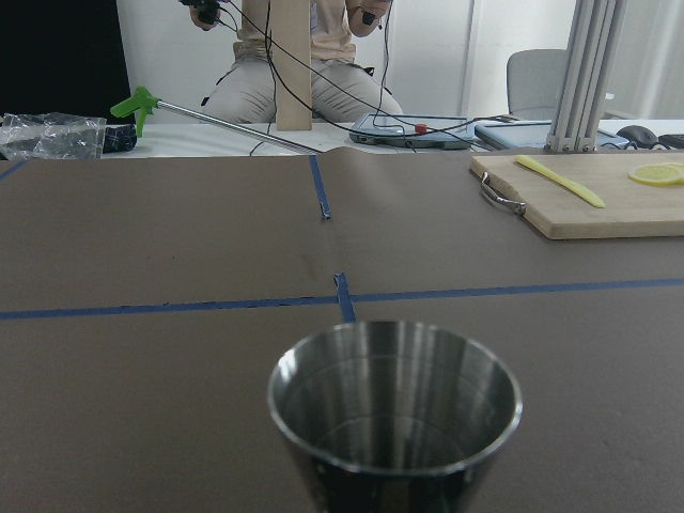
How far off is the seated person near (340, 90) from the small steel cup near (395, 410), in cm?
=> 151.6cm
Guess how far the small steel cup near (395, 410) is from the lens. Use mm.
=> 180mm
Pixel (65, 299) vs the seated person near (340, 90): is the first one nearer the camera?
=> yes
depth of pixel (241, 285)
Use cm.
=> 40.1cm
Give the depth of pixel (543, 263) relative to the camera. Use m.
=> 0.441m
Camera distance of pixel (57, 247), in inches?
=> 18.0in
